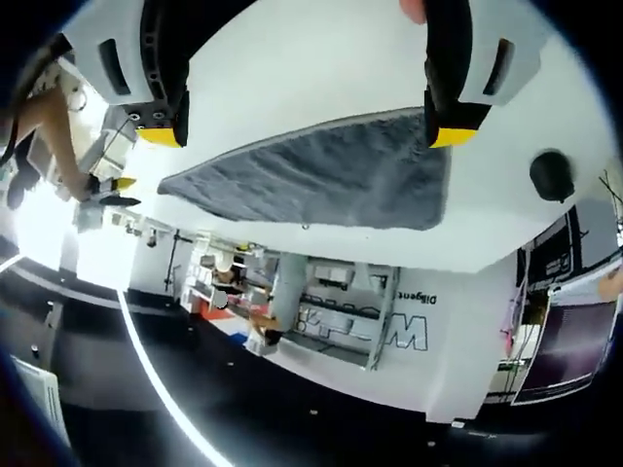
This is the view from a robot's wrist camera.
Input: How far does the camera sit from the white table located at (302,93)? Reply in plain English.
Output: The depth is 156 mm.
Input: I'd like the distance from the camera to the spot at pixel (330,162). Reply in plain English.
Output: Maybe 257 mm.
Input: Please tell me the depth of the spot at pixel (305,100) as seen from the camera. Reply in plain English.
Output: About 165 mm.
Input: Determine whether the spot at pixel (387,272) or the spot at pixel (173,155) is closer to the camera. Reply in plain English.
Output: I'd say the spot at pixel (173,155).
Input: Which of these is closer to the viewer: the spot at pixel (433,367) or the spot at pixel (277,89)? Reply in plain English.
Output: The spot at pixel (277,89) is closer.
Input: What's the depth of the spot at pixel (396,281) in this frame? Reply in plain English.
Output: Its depth is about 2492 mm.
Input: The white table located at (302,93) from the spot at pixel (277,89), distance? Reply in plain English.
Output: Approximately 23 mm.
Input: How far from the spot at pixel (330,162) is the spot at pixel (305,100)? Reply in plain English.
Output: About 103 mm.
